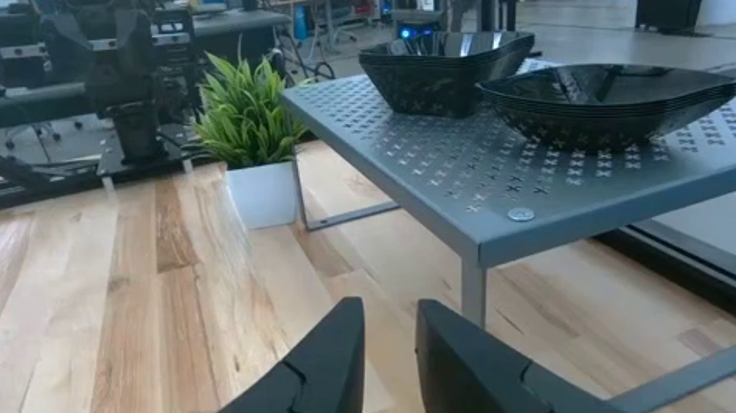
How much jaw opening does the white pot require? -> Approx. 64 mm
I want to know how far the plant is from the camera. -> Approx. 462 mm
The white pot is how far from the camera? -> Approx. 487 mm
